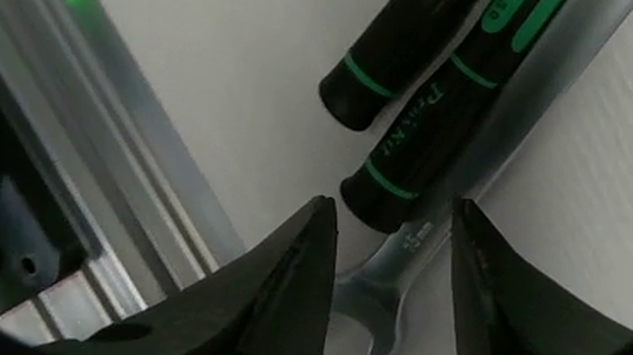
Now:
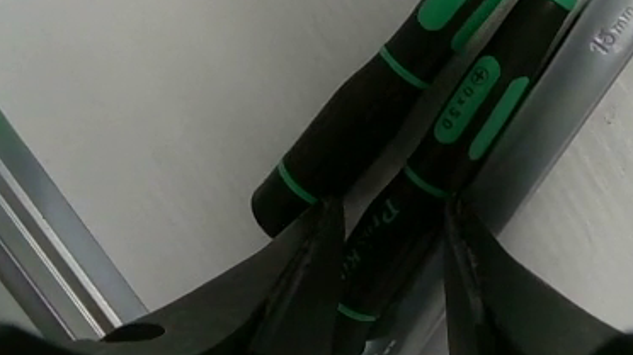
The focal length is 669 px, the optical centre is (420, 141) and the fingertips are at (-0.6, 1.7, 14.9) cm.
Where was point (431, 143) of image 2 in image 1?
[477, 32]
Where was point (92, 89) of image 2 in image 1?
out of view
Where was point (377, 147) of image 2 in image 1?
[435, 43]
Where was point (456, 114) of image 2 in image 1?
[503, 6]
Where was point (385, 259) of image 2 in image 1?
[425, 140]
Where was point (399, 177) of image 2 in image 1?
[446, 64]
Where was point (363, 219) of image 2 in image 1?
[410, 102]
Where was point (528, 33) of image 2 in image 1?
out of view
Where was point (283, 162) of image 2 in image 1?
[350, 53]
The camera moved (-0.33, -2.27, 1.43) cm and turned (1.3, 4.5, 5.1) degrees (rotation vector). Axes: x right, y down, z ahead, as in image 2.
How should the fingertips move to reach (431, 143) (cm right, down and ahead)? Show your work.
In image 1: (477, 32)
Lens distortion: small
With the camera's turn undone = (477, 32) rotated by (-1.3, -4.5, -5.1) degrees = (415, 46)
Disparity in y = 46 - 143 = -97 px
Pixels from centre = 46 - 141 = -95 px
Depth = (focal length × move down - pixels from centre × move ahead) / disparity = (669 × (-2.27) - (-95) × 1.43) / (-97) = (-1518.63 - (-135.85)) / (-97) = -1382.78 / (-97) = 14.3 cm
Right of the camera = (x - centre x) × depth / focal length = (431 - 420) × 14.3 / 669 = 0.2 cm
Down from the camera = (y - centre y) × depth / focal length = (143 - 141) × 14.3 / 669 = 0.0 cm
From the fingertips = (right, down, depth) - fingertips = (0.2, 0.0, 14.3) - (-0.6, 1.7, 14.9) = (0.8, -1.7, -0.6) cm
If I closed now, would that point be between the fingertips? maybe
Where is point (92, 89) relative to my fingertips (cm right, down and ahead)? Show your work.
In image 1: out of view, so can't triangulate
Depth by eye ≈ 17.0 cm
Right of the camera = (x - centre x) × depth / focal length = (92 - 420) × 17.0 / 669 = -8.3 cm
Down from the camera = (y - centre y) × depth / focal length = (89 - 141) × 17.0 / 669 = -1.3 cm
From the fingertips = (right, down, depth) - fingertips = (-8.3, -1.3, 17.0) - (-0.6, 1.7, 14.9) = (-7.7, -3.0, 2.1) cm
If I closed now, would that point be between the fingertips? no
